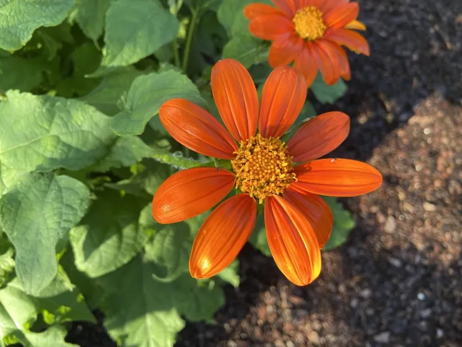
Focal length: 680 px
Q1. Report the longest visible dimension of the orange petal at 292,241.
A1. 3.0 centimeters

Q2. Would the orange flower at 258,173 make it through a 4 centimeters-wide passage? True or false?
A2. false

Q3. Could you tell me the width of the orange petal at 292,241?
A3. 1.5 centimeters

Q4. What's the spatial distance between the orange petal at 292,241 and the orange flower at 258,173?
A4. 2.5 centimeters

